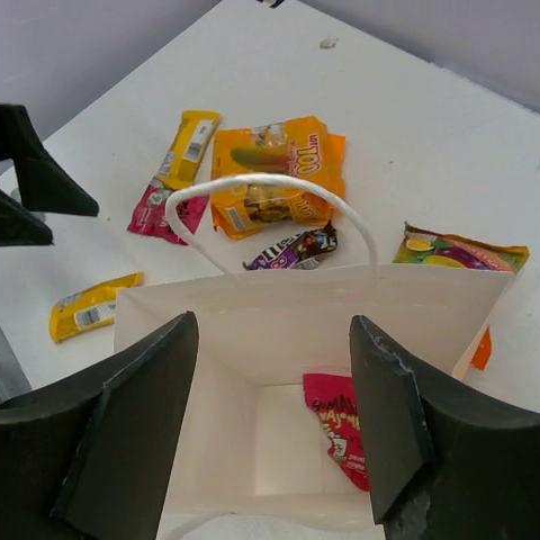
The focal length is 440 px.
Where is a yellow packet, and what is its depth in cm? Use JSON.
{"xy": [87, 309], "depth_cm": 55.8}
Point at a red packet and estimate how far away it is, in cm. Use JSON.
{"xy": [330, 396], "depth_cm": 41.0}
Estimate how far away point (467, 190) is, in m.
0.532
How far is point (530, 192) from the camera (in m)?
0.511
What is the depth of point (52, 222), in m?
0.671
